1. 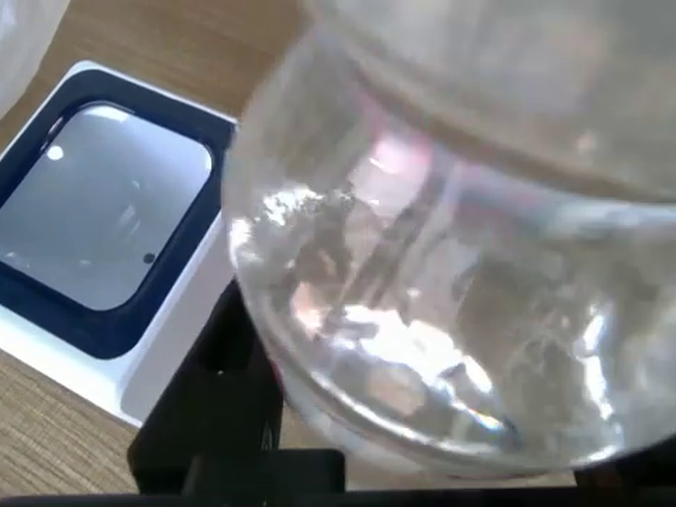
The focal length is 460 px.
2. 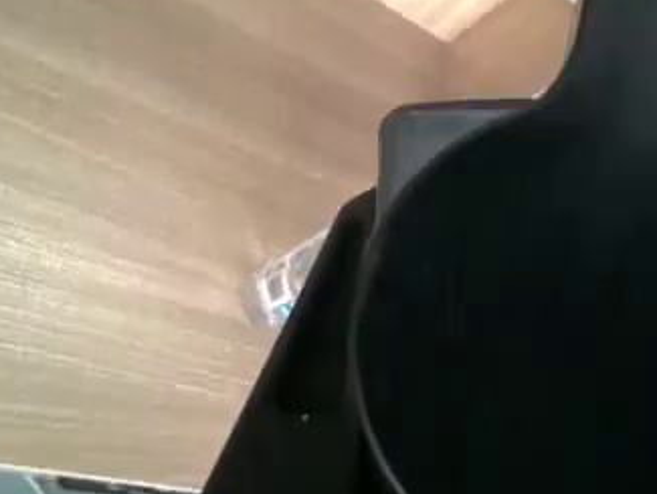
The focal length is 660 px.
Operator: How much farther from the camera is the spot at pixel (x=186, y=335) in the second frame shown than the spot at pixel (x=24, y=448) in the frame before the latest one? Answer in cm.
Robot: 29.9 centimeters
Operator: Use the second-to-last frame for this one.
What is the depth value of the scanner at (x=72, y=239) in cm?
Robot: 15.9 centimeters
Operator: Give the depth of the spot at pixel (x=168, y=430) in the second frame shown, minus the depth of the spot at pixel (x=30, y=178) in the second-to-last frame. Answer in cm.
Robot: 29.8 centimeters
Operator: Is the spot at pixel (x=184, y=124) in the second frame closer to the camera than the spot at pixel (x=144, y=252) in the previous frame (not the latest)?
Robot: no
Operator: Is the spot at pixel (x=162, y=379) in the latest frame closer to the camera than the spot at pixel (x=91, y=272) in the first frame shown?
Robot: no
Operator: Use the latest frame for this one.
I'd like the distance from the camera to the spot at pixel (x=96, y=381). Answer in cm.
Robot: 45.4 centimeters
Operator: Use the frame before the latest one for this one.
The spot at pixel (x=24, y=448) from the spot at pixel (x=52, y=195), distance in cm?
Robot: 10.5 centimeters
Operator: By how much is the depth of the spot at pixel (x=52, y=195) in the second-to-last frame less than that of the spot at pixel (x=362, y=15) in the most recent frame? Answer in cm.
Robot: 49.2 centimeters
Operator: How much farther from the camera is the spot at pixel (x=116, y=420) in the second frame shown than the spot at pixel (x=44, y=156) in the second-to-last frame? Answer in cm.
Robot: 28.2 centimeters
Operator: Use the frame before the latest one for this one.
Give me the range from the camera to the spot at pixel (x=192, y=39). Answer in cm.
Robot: 29.3 centimeters
